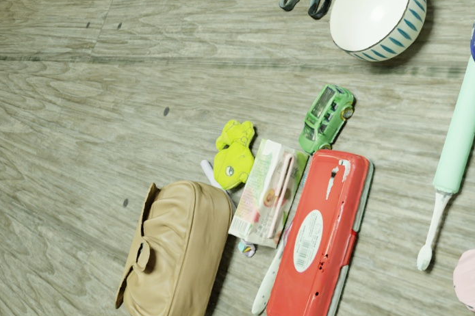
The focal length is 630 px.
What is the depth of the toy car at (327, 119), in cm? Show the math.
Endpoints: (346, 88), (305, 151)
Actual size: about 9.0 cm
Size in pixels = sqrt((346 - 305)^2 + (151 - 88)^2) = 75 px
Depth = focal length * actual size / size in pixels = 630 * 9.0 / 75 = 75.6 cm
